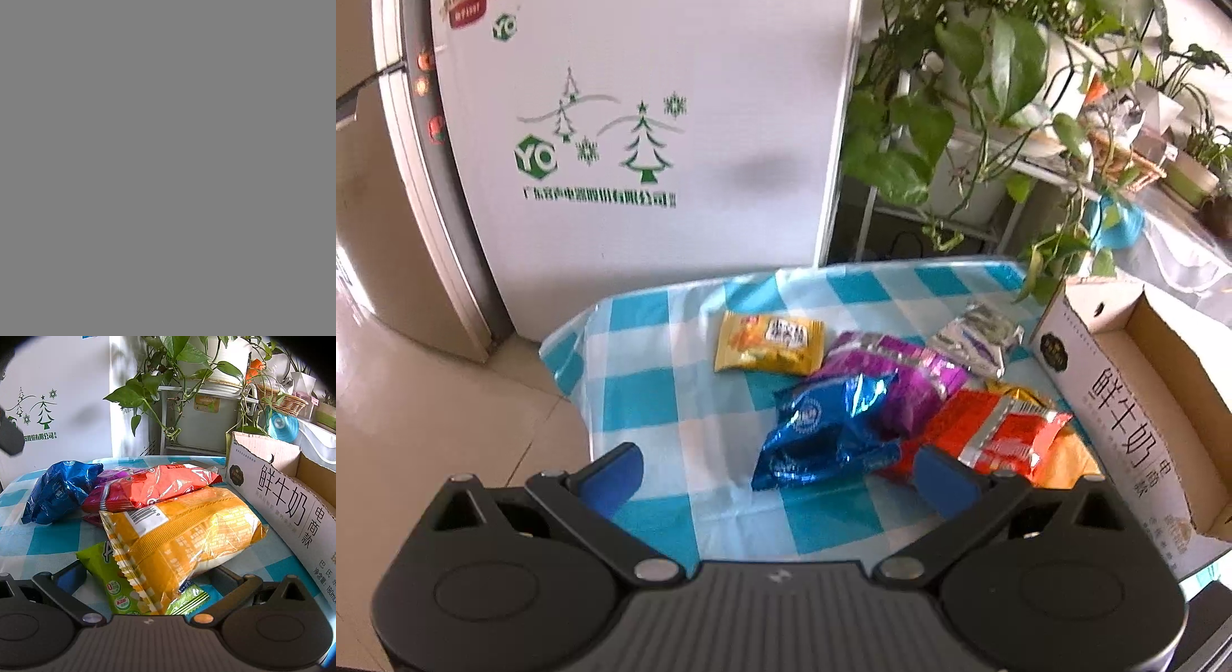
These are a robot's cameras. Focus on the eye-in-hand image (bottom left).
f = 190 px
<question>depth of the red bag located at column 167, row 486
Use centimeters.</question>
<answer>Approx. 13.5 centimeters.</answer>
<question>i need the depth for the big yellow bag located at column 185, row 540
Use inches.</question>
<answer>Approx. 4.3 inches.</answer>
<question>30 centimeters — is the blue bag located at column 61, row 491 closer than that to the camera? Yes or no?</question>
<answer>Yes.</answer>
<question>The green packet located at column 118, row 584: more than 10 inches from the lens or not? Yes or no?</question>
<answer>No.</answer>
